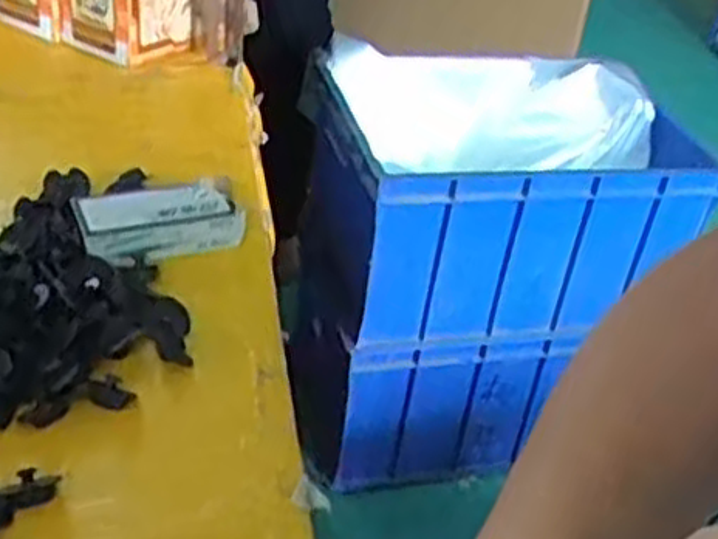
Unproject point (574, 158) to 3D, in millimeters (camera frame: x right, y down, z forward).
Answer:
(332, -170, 1511)

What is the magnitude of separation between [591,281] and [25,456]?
972 millimetres

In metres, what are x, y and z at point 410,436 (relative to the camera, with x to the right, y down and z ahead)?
(0.077, 0.246, 1.460)

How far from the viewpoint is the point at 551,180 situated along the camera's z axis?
1.233m

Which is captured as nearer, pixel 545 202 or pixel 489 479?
pixel 545 202

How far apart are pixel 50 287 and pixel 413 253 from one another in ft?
2.358

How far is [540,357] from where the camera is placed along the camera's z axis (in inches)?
55.88

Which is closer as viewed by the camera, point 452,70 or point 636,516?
point 636,516

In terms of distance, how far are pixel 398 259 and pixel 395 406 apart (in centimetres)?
25.1

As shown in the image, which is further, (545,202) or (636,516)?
(545,202)

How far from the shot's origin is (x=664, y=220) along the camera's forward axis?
1335 mm

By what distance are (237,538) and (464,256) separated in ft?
2.721

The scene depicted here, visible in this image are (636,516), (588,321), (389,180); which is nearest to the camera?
(636,516)

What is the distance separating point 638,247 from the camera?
1358mm

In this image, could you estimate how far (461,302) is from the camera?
134.8 cm

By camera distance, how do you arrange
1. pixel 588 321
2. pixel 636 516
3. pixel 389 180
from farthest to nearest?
pixel 588 321 → pixel 389 180 → pixel 636 516

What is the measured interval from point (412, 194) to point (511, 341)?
0.990ft

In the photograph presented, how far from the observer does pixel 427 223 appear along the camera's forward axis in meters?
1.263

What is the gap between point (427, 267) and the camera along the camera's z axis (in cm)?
130.3

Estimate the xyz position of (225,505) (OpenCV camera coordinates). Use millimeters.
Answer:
(-72, 127, 534)

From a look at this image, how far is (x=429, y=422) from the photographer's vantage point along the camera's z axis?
1453 mm

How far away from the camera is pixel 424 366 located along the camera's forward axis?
1.393 metres

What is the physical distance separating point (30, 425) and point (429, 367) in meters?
0.872
